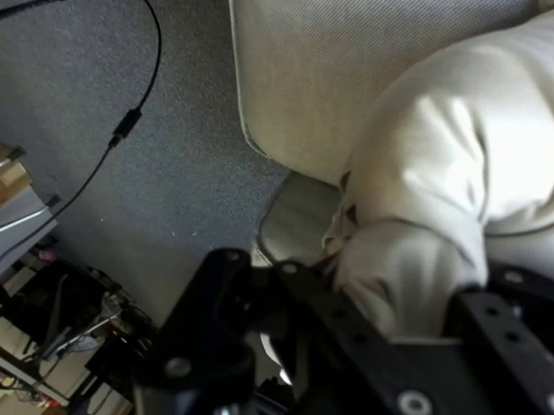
Range to the spot at pixel (x=532, y=138)? Roughly is fine.
I'd estimate 13 cm.
What is the depth separation between the spot at pixel (x=348, y=123) and the spot at pixel (x=296, y=238), the farther of the two? Roughly is fine.
5 cm, approximately.
If I drew a straight line from the spot at pixel (x=348, y=123) to the spot at pixel (x=537, y=388), how long would it be? Roughly is fine.
I'd say 24 cm.
Which is farther out, the spot at pixel (x=537, y=388) or the spot at pixel (x=422, y=218)?
The spot at pixel (x=422, y=218) sits farther back.
How far back from the lens is the spot at pixel (x=35, y=259)? Roughly is fine.
Estimated at 247 cm.
